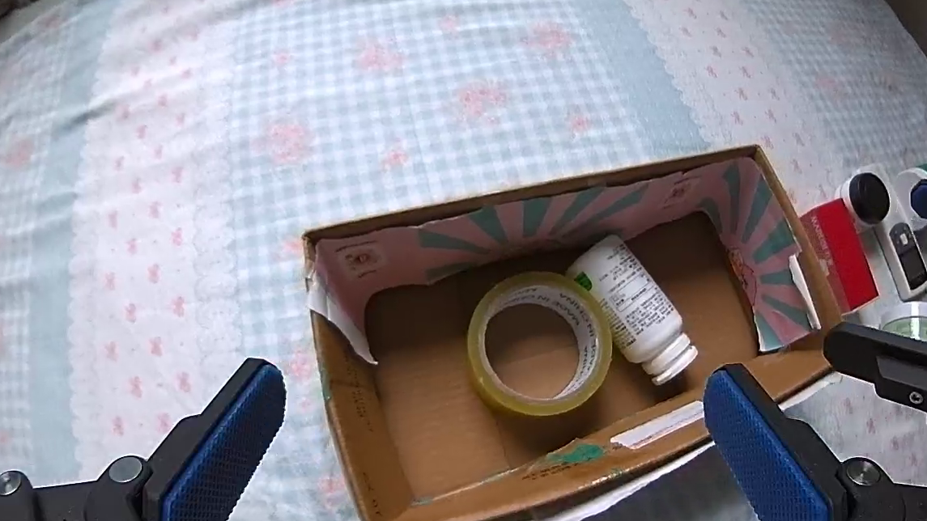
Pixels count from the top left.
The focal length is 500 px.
Query: Does the white bottle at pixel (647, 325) come in narrower than 1 in? True or false?
Result: False.
Query: In the picture, would the cardboard box at pixel (431, 460) be moved right or left to get to the blue checked cover at pixel (138, 157)?
Result: Left.
Query: i want the white bottle at pixel (647, 325) where the blue checked cover at pixel (138, 157) is. how far left/right, up/down and forward/back in camera terms?
Result: Left by 17.3 in, up by 5.1 in and forward by 2.4 in.
